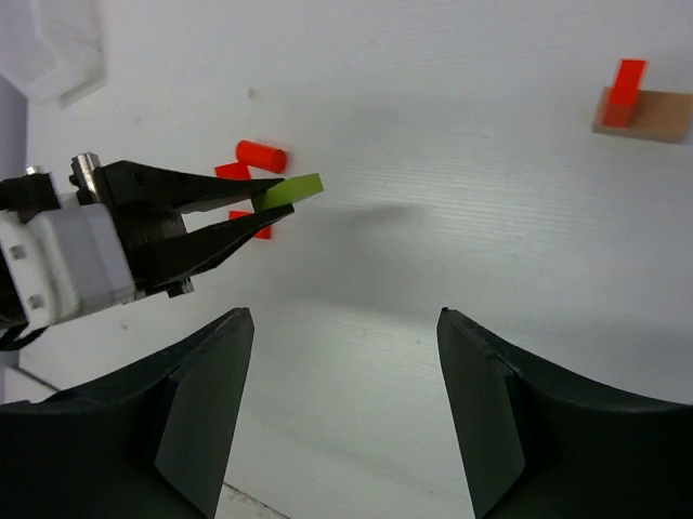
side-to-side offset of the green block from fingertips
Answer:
left 3.3 cm
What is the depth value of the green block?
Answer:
approximately 28.8 cm
